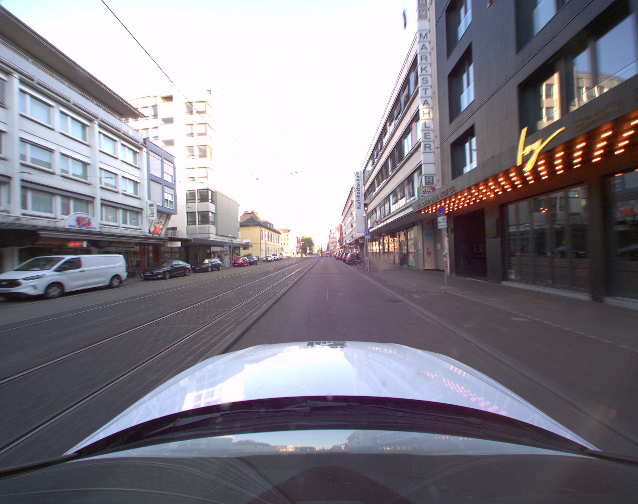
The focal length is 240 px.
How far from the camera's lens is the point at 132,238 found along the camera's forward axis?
725 inches

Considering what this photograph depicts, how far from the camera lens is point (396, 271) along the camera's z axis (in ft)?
56.6

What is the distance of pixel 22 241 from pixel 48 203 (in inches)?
131

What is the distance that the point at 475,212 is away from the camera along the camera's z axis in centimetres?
1108

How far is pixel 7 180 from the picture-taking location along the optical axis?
12589mm

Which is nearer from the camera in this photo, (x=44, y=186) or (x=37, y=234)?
(x=37, y=234)

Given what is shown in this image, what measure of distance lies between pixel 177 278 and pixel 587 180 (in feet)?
75.0

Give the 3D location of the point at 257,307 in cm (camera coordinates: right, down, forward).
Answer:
(-180, 155, 652)

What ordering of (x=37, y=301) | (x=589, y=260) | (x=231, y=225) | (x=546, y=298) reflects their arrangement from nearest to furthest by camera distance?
(x=589, y=260) < (x=546, y=298) < (x=37, y=301) < (x=231, y=225)

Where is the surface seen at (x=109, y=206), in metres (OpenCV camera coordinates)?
(-18.16, -3.70, 20.23)

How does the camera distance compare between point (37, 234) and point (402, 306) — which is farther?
point (37, 234)

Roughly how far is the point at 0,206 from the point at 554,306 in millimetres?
23996

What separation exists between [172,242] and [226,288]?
56.2 feet

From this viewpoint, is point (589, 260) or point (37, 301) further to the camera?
point (37, 301)

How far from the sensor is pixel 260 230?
59.5 m

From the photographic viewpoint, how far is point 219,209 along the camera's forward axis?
1468 inches

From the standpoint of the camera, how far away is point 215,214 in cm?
3633

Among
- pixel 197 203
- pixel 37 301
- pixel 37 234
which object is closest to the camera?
pixel 37 301

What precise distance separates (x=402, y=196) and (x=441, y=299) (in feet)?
47.3

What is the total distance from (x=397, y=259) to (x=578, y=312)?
17140mm

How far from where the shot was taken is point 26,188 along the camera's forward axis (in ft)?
45.2

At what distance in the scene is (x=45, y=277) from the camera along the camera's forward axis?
34.2 feet

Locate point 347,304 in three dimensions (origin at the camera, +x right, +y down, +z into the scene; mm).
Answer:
(717, 1599, 7123)
